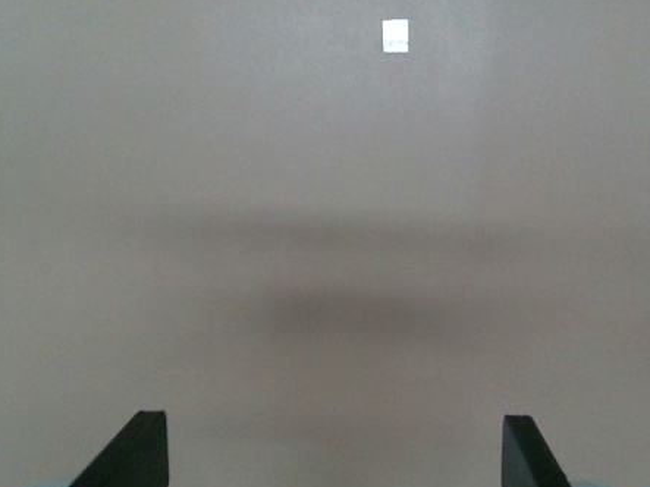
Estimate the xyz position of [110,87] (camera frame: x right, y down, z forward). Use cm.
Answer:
(-20.8, -15.3, 56.2)

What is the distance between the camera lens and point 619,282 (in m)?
0.570

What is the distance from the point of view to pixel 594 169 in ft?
1.785

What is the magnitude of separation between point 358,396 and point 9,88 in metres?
0.470

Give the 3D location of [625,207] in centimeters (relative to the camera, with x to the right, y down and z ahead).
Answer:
(30.5, -3.6, 55.1)

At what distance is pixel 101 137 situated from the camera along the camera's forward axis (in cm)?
57.5

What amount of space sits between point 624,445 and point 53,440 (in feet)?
2.062

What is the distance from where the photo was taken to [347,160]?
56.1cm

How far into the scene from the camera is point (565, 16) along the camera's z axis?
0.512 meters

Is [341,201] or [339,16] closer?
[339,16]

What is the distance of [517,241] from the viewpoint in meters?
0.568

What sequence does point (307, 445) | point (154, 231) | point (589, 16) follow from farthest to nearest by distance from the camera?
point (307, 445) → point (154, 231) → point (589, 16)

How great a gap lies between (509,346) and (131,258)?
405 millimetres

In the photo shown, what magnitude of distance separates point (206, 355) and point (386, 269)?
0.213 m

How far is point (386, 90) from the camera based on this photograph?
0.542 metres

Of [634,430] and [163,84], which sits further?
[634,430]

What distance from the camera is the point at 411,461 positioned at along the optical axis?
25.00 inches

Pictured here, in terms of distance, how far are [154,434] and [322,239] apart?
17.25 inches

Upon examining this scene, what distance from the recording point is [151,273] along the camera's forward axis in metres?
0.605

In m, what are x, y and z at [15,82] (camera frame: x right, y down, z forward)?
(-0.300, -0.157, 0.568)

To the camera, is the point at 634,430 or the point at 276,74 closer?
the point at 276,74

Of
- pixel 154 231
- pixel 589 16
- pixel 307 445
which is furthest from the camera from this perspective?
pixel 307 445

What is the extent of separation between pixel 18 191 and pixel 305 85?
0.310 metres
